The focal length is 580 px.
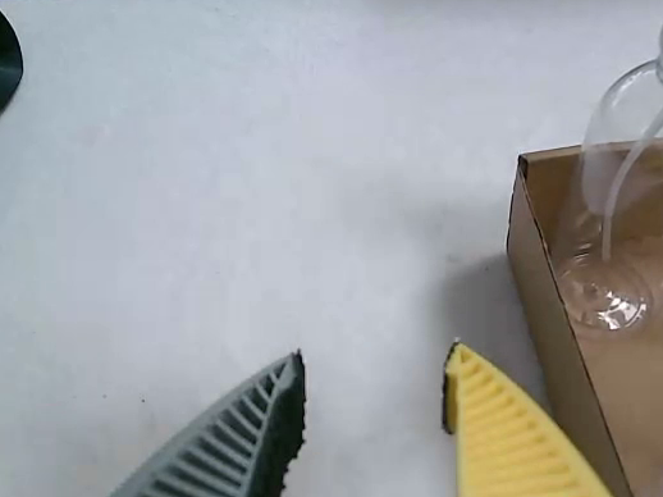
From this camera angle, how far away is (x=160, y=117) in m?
0.352

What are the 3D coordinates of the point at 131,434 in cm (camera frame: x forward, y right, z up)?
(22.2, -7.7, -7.1)

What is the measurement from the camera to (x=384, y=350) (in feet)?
0.763

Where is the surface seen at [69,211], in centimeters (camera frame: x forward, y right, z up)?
(30.8, -13.7, 1.9)

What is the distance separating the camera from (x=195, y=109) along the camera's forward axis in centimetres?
35.3

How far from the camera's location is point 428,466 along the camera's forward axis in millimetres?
200

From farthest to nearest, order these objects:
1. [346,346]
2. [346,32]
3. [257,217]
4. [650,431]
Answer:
[346,32], [257,217], [346,346], [650,431]

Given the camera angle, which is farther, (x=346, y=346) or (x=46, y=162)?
(x=46, y=162)

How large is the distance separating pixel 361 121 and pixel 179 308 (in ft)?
0.484

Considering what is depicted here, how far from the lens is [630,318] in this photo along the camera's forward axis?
21.9cm

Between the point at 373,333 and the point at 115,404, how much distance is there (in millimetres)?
107

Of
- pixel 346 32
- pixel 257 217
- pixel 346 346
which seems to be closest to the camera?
pixel 346 346

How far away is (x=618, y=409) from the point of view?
199 mm

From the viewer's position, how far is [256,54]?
1.263 feet

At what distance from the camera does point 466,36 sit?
1.219 ft

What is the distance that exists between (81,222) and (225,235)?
3.14 inches

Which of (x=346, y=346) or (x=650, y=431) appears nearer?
(x=650, y=431)

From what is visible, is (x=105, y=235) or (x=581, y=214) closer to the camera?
(x=581, y=214)

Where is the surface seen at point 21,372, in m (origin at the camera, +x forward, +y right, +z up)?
(0.247, -0.131, -0.052)

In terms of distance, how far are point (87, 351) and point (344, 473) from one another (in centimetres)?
12.4

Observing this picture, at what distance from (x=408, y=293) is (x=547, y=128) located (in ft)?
0.429

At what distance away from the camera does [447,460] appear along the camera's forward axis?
200 mm

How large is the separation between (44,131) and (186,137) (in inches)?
3.62
